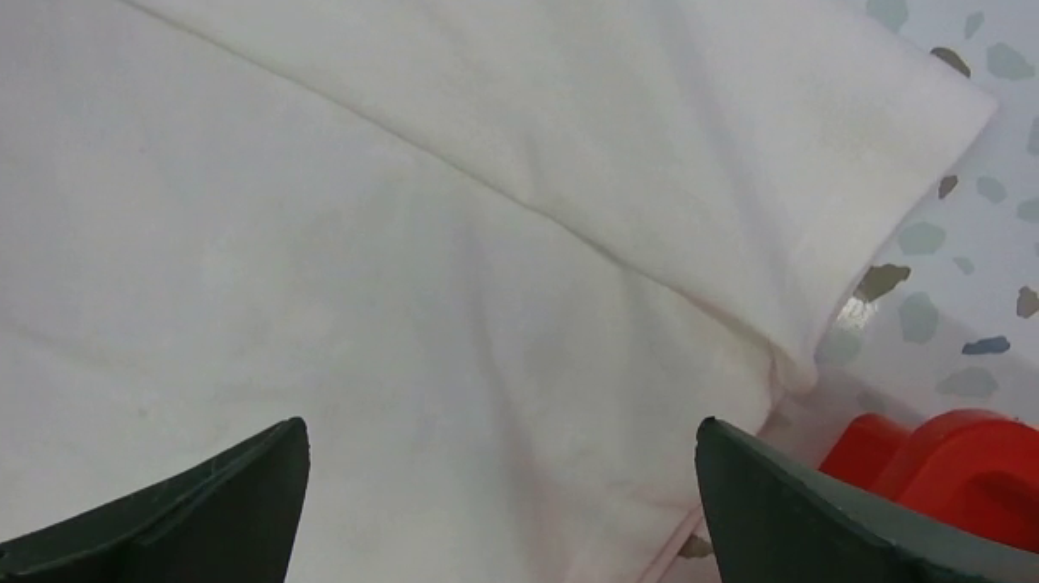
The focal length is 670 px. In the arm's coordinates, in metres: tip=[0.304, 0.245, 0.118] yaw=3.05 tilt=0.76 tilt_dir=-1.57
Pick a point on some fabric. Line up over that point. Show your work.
Fabric: at (468, 205)
Spot straight below the gripper: (526, 371)
Offset right in the picture ~ -0.022 m
Offset up in the picture ~ 0.061 m
Picture right, in the arm's axes = (cos(yaw), sin(yaw)) = (cos(3.05), sin(3.05)) = (-0.996, 0.091)
Picture up, in the arm's axes = (-sin(yaw), cos(yaw)) = (-0.091, -0.996)
Move = offset right * picture right + offset up * picture up = -0.022 * (-0.996, 0.091) + 0.061 * (-0.091, -0.996) = (0.016, -0.063) m
Goal = tip + move = (0.304, 0.245) + (0.016, -0.063) = (0.320, 0.182) m
Distance to move = sqrt(0.016**2 + (-0.063)**2) = 0.065 m
Already lined up (within 0.02 m)? 0.065 >= 0.02, so no
